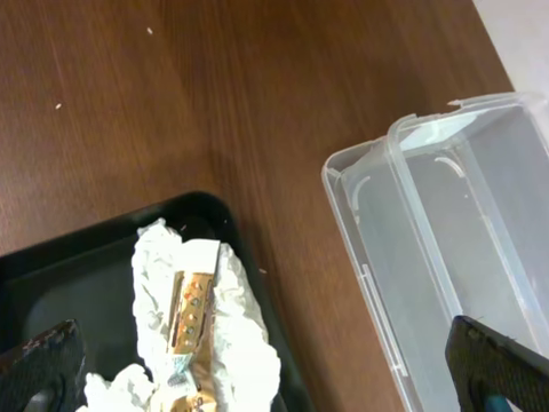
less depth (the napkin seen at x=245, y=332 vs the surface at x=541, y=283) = napkin seen at x=245, y=332
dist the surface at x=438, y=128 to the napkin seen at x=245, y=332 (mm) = 236
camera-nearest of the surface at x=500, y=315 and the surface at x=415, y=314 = surface at x=415, y=314
